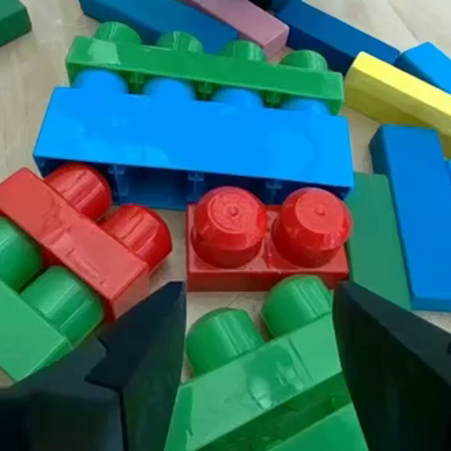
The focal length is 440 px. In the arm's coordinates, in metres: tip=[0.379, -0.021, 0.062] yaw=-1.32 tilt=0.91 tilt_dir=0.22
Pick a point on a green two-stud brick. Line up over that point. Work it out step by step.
Green two-stud brick: at (258, 368)
Going straight down, the gripper lands at: (247, 345)
Error right in the picture ≈ 0.003 m
Error up in the picture ≈ -0.007 m
Picture right, in the arm's axes = (cos(yaw), sin(yaw)) = (cos(-1.32), sin(-1.32)) = (0.248, -0.969)
Picture up, in the arm's axes = (-sin(yaw), cos(yaw)) = (0.969, 0.248)
Move = error right × picture right + error up × picture up = 0.003 × (0.248, -0.969) + (-0.007) × (0.969, 0.248) = (-0.006, -0.005) m
Target = tip + move = (0.379, -0.021) + (-0.006, -0.005) = (0.373, -0.026) m
Distance to move = √((-0.006)² + (-0.005)²) = 0.008 m
Lined up before moving (within 0.02 m)? 0.008 < 0.02, so yes
